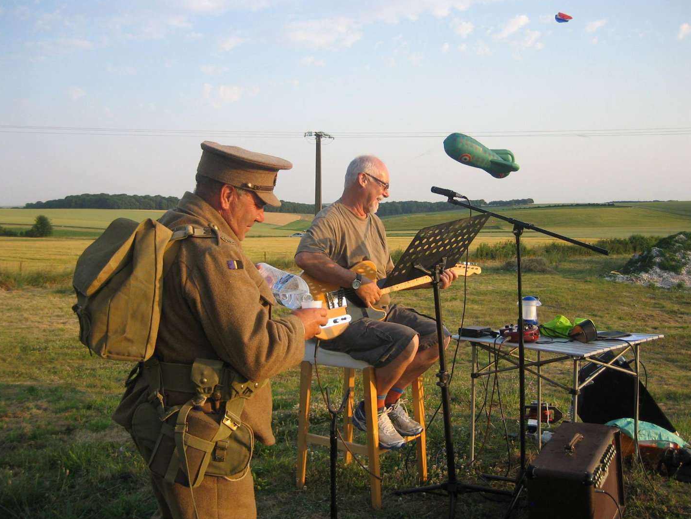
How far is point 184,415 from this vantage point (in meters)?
2.12

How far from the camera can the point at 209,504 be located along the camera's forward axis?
7.30 feet

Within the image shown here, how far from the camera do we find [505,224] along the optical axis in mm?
3749

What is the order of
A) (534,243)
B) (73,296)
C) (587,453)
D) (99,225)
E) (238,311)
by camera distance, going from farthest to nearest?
(99,225) > (534,243) > (73,296) > (587,453) > (238,311)

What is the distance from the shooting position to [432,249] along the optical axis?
348cm

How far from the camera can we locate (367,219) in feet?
15.7

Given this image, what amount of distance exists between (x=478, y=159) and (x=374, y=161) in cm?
121

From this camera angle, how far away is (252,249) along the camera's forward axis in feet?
99.8

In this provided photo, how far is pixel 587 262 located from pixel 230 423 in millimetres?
22910

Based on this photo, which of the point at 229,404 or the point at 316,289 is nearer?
the point at 229,404

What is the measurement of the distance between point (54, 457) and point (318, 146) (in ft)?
90.7

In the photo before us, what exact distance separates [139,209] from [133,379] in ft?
163

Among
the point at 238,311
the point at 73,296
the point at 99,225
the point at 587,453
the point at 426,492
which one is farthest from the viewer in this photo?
the point at 99,225

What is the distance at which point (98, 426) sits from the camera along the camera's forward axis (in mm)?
5228

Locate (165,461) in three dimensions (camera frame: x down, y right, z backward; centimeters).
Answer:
(76, -67, -218)

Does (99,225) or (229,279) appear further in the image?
(99,225)

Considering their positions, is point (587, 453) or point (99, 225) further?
point (99, 225)

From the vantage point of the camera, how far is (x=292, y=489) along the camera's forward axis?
4.10 meters

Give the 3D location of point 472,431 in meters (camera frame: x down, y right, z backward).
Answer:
(1.27, 0.94, -4.30)

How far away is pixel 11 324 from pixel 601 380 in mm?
10434

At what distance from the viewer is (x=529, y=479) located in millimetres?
2976

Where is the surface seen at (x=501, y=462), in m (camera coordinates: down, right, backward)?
(1.52, 1.17, -4.36)

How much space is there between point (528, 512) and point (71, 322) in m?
10.7
